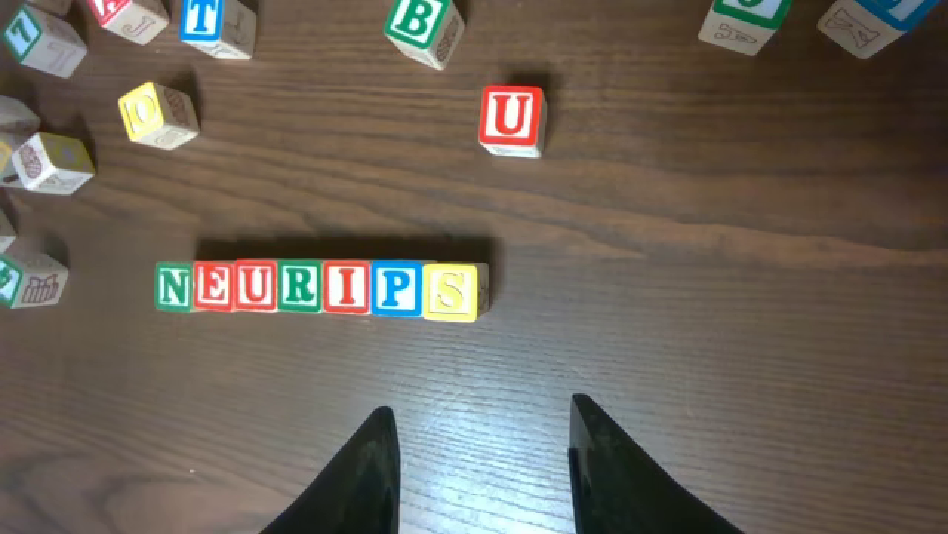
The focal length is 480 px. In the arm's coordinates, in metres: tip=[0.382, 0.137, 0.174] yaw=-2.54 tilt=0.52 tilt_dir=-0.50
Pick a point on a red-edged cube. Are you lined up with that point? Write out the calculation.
Red-edged cube: at (511, 104)
Going straight down, the gripper lands at: (551, 335)
Error right in the picture ~ -0.017 m
Error up in the picture ~ 0.121 m
Picture right, in the arm's axes = (cos(yaw), sin(yaw)) = (cos(-2.54), sin(-2.54)) = (-0.824, -0.566)
Picture up, in the arm's axes = (-sin(yaw), cos(yaw)) = (0.566, -0.824)
Move = error right * picture right + error up * picture up = -0.017 * (-0.824, -0.566) + 0.121 * (0.566, -0.824) = (0.082, -0.090) m
Target = tip + move = (0.382, 0.137) + (0.082, -0.090) = (0.464, 0.047) m
Distance to move = sqrt(0.082**2 + (-0.090)**2) = 0.122 m
Lined up (within 0.02 m)? 0.122 >= 0.02, so no
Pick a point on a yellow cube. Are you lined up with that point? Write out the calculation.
Yellow cube: at (455, 295)
Going straight down, the gripper lands at: (551, 335)
Error right in the picture ~ -0.047 m
Error up in the picture ~ 0.023 m
Picture right, in the arm's axes = (cos(yaw), sin(yaw)) = (cos(-2.54), sin(-2.54)) = (-0.824, -0.566)
Picture up, in the arm's axes = (-sin(yaw), cos(yaw)) = (0.566, -0.824)
Move = error right * picture right + error up * picture up = -0.047 * (-0.824, -0.566) + 0.023 * (0.566, -0.824) = (0.052, 0.008) m
Target = tip + move = (0.382, 0.137) + (0.052, 0.008) = (0.434, 0.145) m
Distance to move = sqrt(0.052**2 + 0.008**2) = 0.053 m
Lined up (within 0.02 m)? 0.053 >= 0.02, so no
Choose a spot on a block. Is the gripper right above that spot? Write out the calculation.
Block: at (425, 22)
Going straight down, the gripper lands at: (551, 335)
Error right in the picture ~ -0.062 m
Error up in the picture ~ 0.168 m
Picture right, in the arm's axes = (cos(yaw), sin(yaw)) = (cos(-2.54), sin(-2.54)) = (-0.824, -0.566)
Picture up, in the arm's axes = (-sin(yaw), cos(yaw)) = (0.566, -0.824)
Move = error right * picture right + error up * picture up = -0.062 * (-0.824, -0.566) + 0.168 * (0.566, -0.824) = (0.146, -0.103) m
Target = tip + move = (0.382, 0.137) + (0.146, -0.103) = (0.528, 0.034) m
Distance to move = sqrt(0.146**2 + (-0.103)**2) = 0.179 m
Lined up (within 0.02 m)? 0.179 >= 0.02, so no
